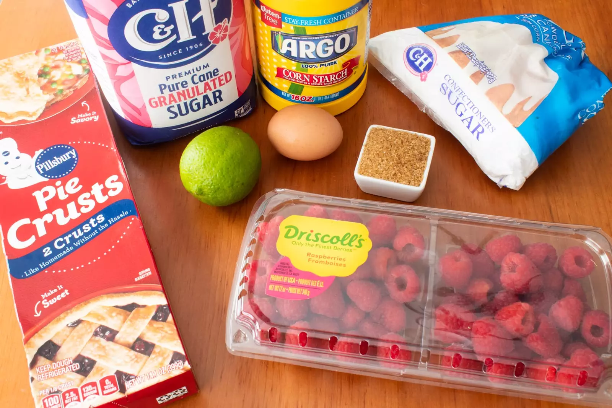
How wide is the brown sugar at pixel column 395, row 156 from the gripper's point of view?
a. 48 millimeters
b. 23 millimeters
a. 48 millimeters

To grasp the green lime at pixel column 220, row 166, what opening width is needed?
a. 256 millimeters
b. 56 millimeters
c. 154 millimeters
d. 93 millimeters
b. 56 millimeters

Give your best guess for how wide the brown egg at pixel column 305, row 132 is.
a. 73 millimeters
b. 42 millimeters
c. 24 millimeters
b. 42 millimeters

Find the true width of the white square bowl at pixel column 391, row 185.
a. 57 millimeters
b. 25 millimeters
c. 37 millimeters
a. 57 millimeters

